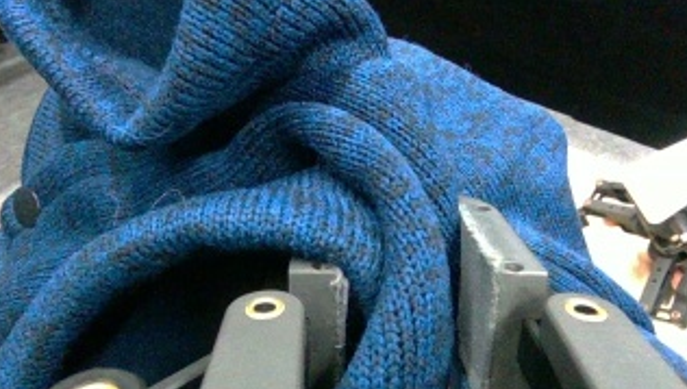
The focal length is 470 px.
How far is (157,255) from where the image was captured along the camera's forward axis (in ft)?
0.27

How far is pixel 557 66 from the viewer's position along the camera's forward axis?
1.14m

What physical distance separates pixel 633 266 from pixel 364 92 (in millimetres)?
418

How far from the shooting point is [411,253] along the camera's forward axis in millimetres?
82

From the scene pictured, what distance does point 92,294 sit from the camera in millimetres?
82

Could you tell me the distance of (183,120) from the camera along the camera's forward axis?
89 millimetres

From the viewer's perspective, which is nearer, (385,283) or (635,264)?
(385,283)

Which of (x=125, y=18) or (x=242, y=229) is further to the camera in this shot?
(x=125, y=18)

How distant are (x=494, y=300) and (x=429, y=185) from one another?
28 mm

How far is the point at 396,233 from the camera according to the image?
84 mm

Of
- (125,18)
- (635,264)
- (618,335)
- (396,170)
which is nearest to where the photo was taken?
(618,335)

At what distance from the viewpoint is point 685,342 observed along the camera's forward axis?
1.297 feet

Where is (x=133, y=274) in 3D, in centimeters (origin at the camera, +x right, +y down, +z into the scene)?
(-3.6, 1.4, 8.3)

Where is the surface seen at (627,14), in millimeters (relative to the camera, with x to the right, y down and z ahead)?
(599, -381, 983)

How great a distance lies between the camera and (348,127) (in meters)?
0.09

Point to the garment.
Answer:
(220,194)

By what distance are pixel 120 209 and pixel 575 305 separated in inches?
3.60

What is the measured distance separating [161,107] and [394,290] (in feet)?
0.17
